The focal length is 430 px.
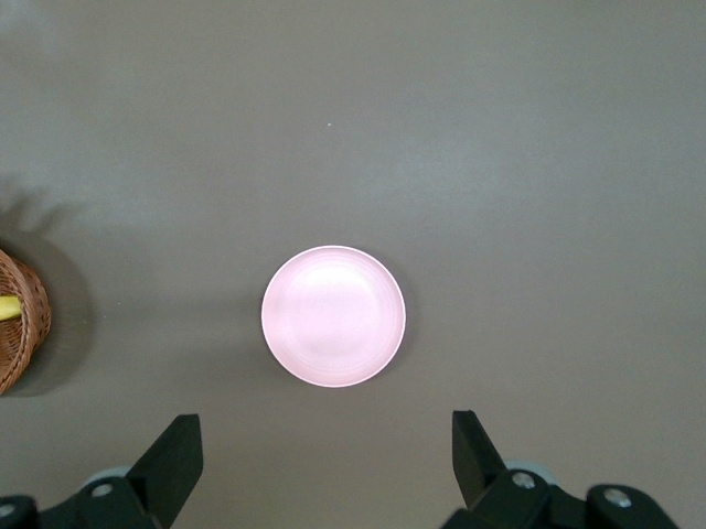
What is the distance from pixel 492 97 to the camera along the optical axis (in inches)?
22.42

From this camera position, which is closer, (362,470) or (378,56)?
(378,56)

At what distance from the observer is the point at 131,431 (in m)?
0.627

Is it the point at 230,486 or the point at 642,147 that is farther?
the point at 230,486

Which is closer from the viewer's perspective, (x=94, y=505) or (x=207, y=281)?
(x=94, y=505)

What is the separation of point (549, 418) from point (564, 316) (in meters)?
0.148

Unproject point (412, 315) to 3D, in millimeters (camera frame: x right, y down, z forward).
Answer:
(79, 69, 599)

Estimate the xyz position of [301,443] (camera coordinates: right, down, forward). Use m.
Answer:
(-0.079, 0.259, 0.620)

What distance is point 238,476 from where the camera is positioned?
0.628 meters

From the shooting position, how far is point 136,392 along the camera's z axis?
622 mm

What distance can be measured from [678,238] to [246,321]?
1.998ft

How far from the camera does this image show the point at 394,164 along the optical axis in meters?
0.581

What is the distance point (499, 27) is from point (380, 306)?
40.7 cm

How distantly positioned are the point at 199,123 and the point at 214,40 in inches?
4.49

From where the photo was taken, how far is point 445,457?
615 millimetres

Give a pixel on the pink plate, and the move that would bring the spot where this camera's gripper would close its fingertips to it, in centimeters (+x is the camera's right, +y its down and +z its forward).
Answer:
[332,315], offset (-2.2, 0.9, 43.4)

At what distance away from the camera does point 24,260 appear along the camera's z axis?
609 millimetres

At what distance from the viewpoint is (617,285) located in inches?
23.08
